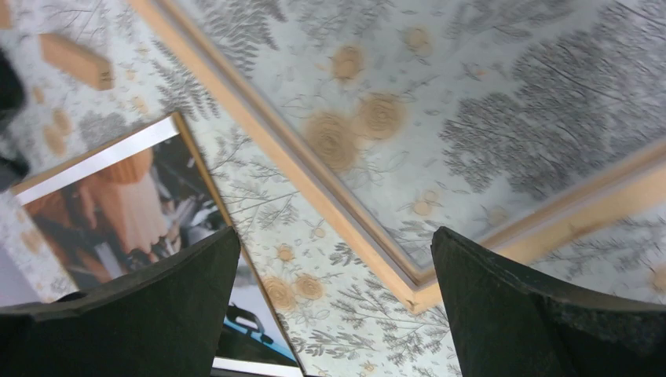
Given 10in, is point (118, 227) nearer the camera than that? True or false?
false
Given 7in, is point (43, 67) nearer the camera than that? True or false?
false
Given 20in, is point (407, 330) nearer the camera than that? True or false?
true
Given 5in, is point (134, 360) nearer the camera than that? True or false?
true
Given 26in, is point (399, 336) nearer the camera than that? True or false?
true
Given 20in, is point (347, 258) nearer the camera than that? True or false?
true
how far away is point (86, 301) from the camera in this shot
It's roughly 2.8in from the lens.
